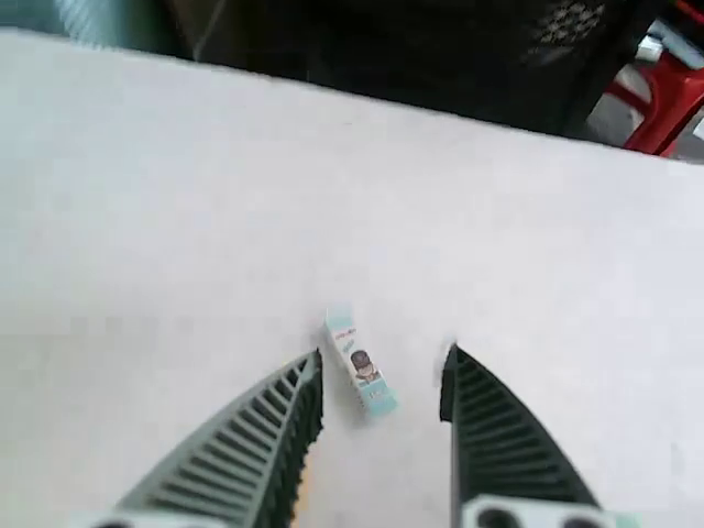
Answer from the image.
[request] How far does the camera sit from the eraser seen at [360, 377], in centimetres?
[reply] 24.6 centimetres
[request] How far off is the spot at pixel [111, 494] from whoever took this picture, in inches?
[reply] 8.5 inches
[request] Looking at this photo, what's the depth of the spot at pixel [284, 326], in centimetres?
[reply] 25.4 centimetres
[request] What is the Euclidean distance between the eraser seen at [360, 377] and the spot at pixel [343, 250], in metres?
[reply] 0.070 metres
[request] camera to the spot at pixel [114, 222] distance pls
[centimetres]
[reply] 25.8 centimetres
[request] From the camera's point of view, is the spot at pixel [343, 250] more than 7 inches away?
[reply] Yep
